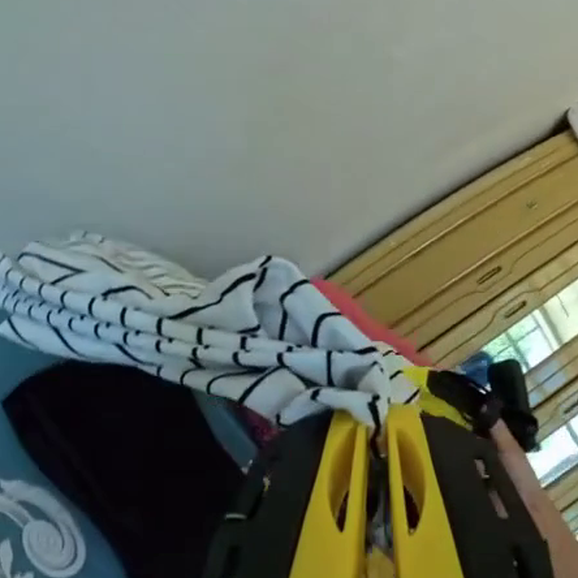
| distance between the spot at (449, 331) and the spot at (561, 156) (cm) | 76.2 |
| the spot at (453, 296)/the spot at (283, 543) closer to camera | spot at (283, 543) |
| camera-to-spot at (561, 156) distance (cm) | 103.2 |
